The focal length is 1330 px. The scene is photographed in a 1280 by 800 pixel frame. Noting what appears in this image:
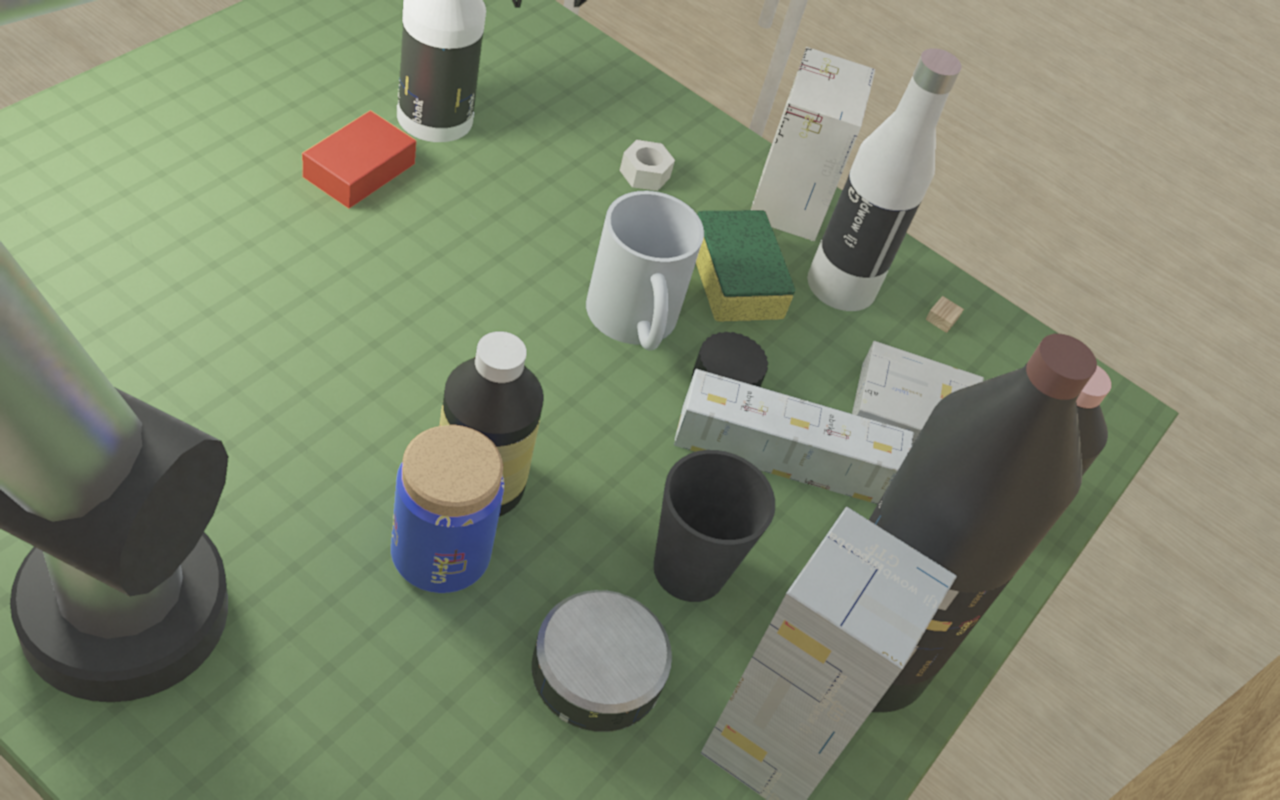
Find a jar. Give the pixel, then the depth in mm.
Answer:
(446,508), 786 mm

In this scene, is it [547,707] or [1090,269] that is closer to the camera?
[547,707]

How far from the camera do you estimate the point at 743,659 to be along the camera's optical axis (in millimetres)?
875

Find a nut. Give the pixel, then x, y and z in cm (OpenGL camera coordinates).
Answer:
[647,165], at (0.7, 20.6, -116.5)

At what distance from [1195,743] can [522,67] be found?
35.02 inches

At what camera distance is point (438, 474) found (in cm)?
79.4

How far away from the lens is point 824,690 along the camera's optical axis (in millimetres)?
710

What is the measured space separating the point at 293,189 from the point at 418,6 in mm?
176

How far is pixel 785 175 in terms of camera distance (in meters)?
1.101

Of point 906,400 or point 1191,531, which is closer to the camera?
point 906,400

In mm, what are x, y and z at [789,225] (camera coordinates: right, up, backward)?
(128, 150, -1139)

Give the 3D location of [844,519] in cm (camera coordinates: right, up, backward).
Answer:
(11.0, -6.4, -71.2)

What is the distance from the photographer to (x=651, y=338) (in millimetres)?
973

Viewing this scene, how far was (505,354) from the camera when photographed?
32.07 inches

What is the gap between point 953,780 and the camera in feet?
5.749

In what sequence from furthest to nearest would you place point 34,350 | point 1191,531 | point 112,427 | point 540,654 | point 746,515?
point 1191,531 > point 746,515 > point 540,654 > point 112,427 > point 34,350

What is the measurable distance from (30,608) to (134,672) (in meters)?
0.073

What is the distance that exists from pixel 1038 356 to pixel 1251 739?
59.1 centimetres

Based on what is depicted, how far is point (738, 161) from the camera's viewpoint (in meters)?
1.193
